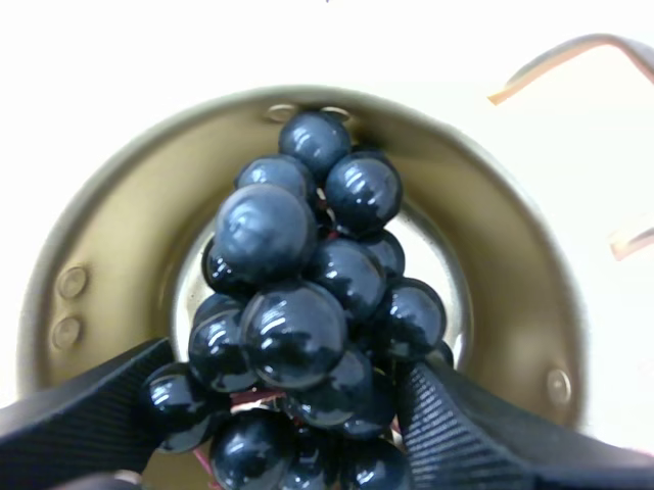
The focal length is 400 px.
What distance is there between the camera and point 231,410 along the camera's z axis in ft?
0.32

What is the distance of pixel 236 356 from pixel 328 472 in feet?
0.13

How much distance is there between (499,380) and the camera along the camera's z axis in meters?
0.14

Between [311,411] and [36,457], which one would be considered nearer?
[36,457]

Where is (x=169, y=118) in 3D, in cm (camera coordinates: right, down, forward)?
(-4.2, -3.4, 10.4)

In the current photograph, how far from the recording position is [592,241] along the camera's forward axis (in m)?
0.10

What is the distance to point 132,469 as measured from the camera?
9.2 cm

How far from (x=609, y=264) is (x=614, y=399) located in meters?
0.03

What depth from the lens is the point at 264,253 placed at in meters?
0.08

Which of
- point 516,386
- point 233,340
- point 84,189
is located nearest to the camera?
point 233,340

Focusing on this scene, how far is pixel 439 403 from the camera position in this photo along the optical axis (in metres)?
0.08

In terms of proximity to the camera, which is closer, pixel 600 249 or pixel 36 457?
pixel 36 457

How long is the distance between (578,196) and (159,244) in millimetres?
135

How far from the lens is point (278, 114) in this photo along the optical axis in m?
0.11

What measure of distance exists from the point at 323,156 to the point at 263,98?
0.90 inches

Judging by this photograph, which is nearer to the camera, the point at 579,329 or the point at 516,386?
the point at 579,329

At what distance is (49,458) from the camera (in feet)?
0.22

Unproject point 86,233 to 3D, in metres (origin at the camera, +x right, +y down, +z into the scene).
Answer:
(-0.071, -0.005, 0.115)

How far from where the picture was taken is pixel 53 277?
0.11 m

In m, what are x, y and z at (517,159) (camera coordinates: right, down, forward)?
(0.046, -0.022, 0.097)

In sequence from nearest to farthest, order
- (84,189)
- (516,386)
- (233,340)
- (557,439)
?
1. (557,439)
2. (233,340)
3. (84,189)
4. (516,386)

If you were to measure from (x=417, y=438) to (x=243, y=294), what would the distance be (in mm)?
53

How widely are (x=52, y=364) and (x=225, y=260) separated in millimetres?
75
